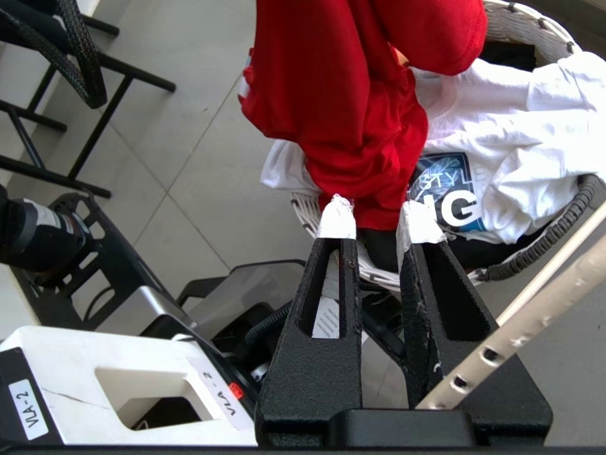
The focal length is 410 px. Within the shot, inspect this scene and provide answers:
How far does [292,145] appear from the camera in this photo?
55.3 centimetres

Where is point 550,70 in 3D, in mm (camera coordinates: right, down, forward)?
(237, -150, 371)

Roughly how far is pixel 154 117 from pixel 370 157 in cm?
102.6

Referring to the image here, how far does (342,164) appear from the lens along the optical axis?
0.447m

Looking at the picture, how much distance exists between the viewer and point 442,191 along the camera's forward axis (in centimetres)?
44.2

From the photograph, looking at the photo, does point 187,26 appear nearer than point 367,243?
No

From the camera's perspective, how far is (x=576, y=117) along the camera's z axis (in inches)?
13.92

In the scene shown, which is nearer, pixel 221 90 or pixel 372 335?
pixel 372 335

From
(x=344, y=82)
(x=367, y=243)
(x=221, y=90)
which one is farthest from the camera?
(x=221, y=90)

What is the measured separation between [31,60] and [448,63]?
1.440 m

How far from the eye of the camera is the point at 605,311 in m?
0.614

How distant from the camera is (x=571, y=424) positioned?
0.629m

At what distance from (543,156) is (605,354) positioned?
446 millimetres

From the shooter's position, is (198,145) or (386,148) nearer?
(386,148)

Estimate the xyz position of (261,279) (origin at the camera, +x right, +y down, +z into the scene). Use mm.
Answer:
(-67, 86, 690)

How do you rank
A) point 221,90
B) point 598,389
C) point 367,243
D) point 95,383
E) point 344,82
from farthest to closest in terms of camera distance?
point 221,90 > point 598,389 > point 367,243 > point 344,82 > point 95,383

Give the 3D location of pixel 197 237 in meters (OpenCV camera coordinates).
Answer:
(-0.283, 0.026, 1.151)

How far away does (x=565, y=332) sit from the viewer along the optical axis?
641mm

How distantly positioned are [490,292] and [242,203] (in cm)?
62.6

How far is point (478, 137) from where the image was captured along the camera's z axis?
0.409 m

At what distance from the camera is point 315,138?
17.37 inches

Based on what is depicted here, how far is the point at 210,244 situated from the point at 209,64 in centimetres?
49.8

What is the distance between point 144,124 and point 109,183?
9.37 inches
